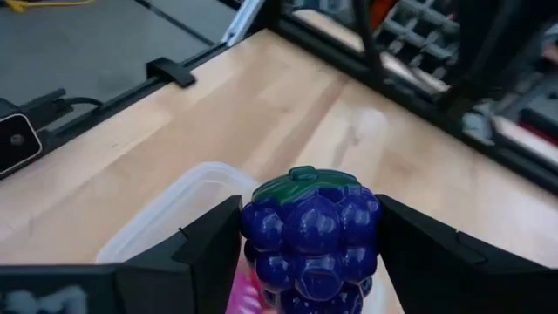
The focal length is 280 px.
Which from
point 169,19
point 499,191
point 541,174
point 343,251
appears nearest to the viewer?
point 343,251

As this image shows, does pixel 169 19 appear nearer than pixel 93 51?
No

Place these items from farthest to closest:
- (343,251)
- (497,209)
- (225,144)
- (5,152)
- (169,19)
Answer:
(169,19) → (497,209) → (225,144) → (5,152) → (343,251)

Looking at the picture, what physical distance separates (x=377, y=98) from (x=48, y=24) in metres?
1.89

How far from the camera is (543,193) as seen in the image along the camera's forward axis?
1.498 ft

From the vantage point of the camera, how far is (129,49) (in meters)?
1.62

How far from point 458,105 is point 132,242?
487 mm

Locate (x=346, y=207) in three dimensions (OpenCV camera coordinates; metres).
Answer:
(0.021, 0.015, 0.089)

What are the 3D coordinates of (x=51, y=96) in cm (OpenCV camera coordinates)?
(-19.2, -5.2, 23.4)

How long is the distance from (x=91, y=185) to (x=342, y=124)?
307 millimetres

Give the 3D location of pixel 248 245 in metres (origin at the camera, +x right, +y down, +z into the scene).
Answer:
(-0.010, 0.029, 0.094)

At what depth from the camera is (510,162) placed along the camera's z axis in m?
0.46

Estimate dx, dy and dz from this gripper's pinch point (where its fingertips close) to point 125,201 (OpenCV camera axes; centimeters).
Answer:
(-14.1, 1.8, 12.6)

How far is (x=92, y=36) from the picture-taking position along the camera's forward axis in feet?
5.22

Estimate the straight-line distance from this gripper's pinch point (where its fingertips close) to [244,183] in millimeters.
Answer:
123

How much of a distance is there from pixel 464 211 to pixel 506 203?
0.10 meters

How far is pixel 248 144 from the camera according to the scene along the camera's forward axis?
320 mm

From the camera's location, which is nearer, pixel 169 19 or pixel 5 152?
pixel 5 152

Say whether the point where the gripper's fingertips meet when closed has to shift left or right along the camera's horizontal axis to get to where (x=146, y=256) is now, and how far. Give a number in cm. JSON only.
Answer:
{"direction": "left", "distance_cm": 4.0}

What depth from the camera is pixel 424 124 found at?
1.557ft

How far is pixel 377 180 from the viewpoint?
13.81 inches

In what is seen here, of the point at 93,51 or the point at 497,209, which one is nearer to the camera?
the point at 497,209

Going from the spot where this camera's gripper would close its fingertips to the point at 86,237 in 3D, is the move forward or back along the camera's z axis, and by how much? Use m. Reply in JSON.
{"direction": "forward", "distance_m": 0.101}

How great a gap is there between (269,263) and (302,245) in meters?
0.01

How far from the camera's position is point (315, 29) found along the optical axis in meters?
0.53

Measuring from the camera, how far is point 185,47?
179.8 centimetres

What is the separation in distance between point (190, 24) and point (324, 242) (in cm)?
222.5
